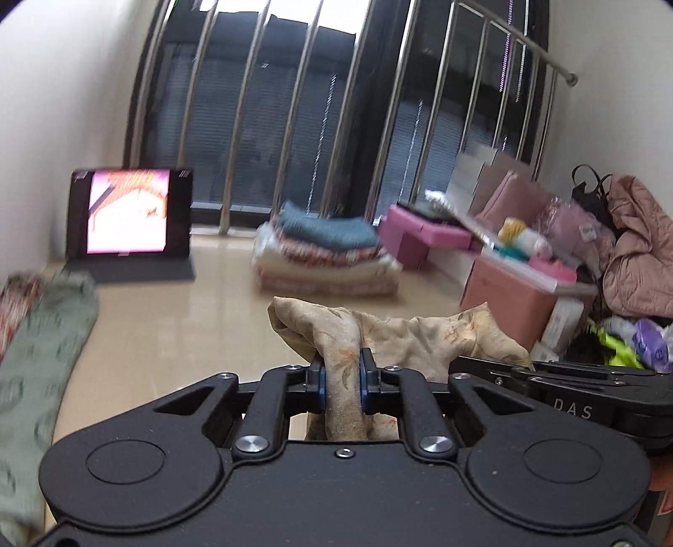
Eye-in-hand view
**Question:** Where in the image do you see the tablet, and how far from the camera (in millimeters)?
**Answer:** x=128, y=212, 513 mm

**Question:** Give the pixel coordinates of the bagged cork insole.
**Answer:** I'd need a view that shows the bagged cork insole, and this one doesn't.

